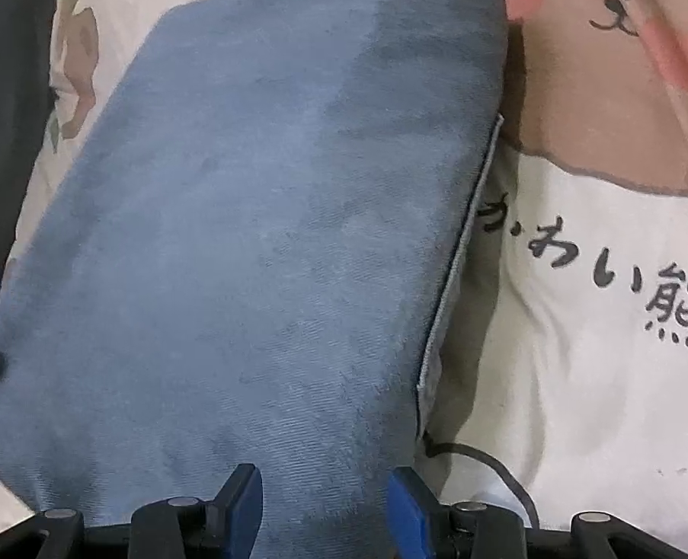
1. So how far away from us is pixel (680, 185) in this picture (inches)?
Pixel (680, 185) has a depth from the camera of 6.9 in.
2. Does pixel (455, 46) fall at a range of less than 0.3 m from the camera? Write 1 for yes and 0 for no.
1
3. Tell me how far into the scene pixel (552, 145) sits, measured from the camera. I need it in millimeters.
The depth of pixel (552, 145) is 211 mm.
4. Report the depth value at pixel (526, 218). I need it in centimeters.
The estimated depth of pixel (526, 218) from the camera is 21.1 cm.
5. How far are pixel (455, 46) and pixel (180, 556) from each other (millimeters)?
As the crow flies, pixel (455, 46) to pixel (180, 556) is 174 mm.
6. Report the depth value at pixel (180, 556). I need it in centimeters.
The estimated depth of pixel (180, 556) from the camera is 7.2 cm.
